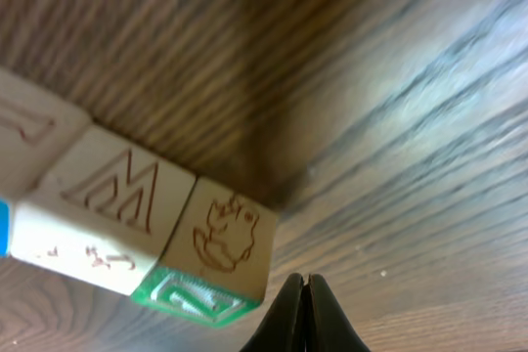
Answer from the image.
**Question:** If a robot sorting these two by position mixed up its rule and ordered them right-to-left instead of left-to-right, which comes first, the green block at x=173, y=292 or the pale block at x=40, y=123?
**Answer:** the green block

**Question:** Would pulling the green block at x=173, y=292 toward the pale block at x=40, y=123 mean dragging it to the left in the image?
**Answer:** yes

**Question:** Would the right arm have the shorter reach to the small wooden block at x=97, y=216, if arms stood at the photo's left and right edges?
**Answer:** no

**Question:** After a pan to centre the small wooden block at x=97, y=216 that stops halfway, on which side of centre does the small wooden block at x=97, y=216 remain, left or right?
**Answer:** left

